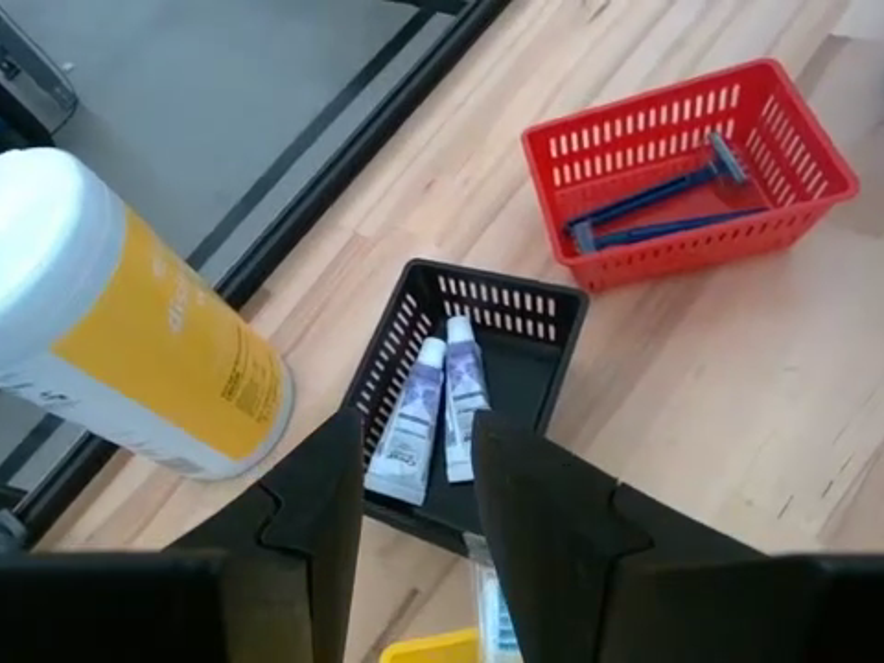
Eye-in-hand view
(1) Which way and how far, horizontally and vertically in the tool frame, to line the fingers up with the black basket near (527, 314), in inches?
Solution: 3.4 right, 2.1 down
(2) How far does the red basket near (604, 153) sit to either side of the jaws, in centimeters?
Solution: 15.0 right
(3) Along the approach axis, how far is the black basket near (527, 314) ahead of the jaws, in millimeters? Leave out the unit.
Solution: 246
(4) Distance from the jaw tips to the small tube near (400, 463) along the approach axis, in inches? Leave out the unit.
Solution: 8.4
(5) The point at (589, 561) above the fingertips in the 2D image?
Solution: no
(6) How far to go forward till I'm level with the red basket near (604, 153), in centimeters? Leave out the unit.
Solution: 32.4
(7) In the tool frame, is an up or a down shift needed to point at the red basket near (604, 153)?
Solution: up
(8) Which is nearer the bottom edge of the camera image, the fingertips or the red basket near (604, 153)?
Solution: the fingertips
